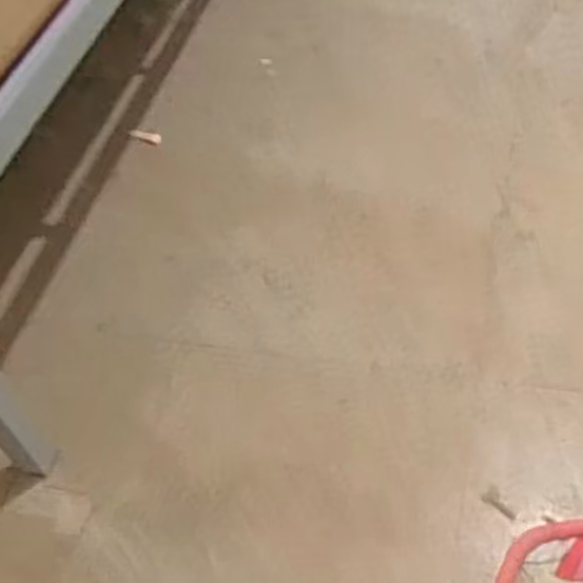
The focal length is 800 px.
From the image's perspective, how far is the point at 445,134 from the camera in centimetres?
158.6

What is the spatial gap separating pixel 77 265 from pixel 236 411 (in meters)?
0.462

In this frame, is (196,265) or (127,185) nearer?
(196,265)

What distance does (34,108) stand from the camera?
3.814 ft

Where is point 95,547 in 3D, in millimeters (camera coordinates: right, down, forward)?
(-249, 330, 1057)

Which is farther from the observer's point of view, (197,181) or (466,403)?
(197,181)

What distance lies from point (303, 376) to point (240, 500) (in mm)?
216

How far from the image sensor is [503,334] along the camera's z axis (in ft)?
3.961

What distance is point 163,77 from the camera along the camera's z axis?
186.1 centimetres

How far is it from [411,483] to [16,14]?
883 millimetres

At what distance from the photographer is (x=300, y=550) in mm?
1042

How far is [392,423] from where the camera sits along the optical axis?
1.135 m

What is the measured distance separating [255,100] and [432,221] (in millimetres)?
597

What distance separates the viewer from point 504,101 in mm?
1647

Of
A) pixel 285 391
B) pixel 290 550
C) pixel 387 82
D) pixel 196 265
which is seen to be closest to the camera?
pixel 290 550

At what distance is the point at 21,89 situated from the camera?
1.115 metres

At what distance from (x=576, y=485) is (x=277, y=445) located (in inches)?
16.47

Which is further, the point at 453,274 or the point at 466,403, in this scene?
the point at 453,274

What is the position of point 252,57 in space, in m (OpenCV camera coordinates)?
(-0.085, -0.543, 1.917)

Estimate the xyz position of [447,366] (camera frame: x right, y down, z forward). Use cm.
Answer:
(23.5, 11.3, 118.2)

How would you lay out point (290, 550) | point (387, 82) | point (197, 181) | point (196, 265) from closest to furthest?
1. point (290, 550)
2. point (196, 265)
3. point (197, 181)
4. point (387, 82)

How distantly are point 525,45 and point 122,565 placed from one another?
1394 millimetres

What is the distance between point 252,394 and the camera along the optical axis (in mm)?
1213
